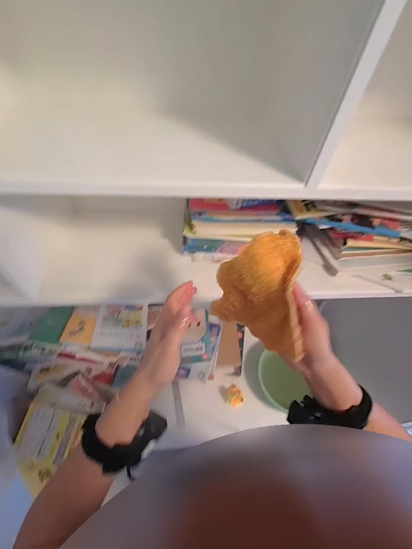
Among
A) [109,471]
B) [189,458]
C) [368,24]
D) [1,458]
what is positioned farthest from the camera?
[1,458]

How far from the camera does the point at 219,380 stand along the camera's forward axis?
97.5 cm

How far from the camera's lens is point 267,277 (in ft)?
0.946

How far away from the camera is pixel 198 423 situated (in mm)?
889

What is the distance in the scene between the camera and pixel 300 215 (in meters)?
0.521

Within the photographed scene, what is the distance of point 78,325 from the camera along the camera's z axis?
83.1 centimetres

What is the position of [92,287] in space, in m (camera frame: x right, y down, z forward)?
(-0.254, 0.029, 0.532)

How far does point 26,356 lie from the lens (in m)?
0.860

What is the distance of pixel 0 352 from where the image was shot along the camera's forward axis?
2.716 feet

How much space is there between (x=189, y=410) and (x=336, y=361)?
0.779m

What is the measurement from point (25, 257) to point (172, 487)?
1.557ft

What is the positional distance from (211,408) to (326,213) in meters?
0.809

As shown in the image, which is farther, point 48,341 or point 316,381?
point 48,341

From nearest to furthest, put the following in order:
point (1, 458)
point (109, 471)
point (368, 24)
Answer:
point (368, 24) < point (109, 471) < point (1, 458)

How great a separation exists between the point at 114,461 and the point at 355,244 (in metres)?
0.603

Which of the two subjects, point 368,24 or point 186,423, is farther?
point 186,423

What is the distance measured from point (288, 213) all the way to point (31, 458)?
104.5 cm

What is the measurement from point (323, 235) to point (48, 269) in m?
0.640

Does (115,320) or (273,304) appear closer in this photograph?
(273,304)

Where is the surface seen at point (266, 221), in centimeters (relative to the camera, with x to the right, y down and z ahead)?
(13.9, -12.3, 54.6)

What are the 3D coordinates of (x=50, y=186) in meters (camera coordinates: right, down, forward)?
(-0.239, -0.136, 0.364)

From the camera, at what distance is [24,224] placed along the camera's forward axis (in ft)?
1.370

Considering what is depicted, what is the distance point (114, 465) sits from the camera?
11.04 inches
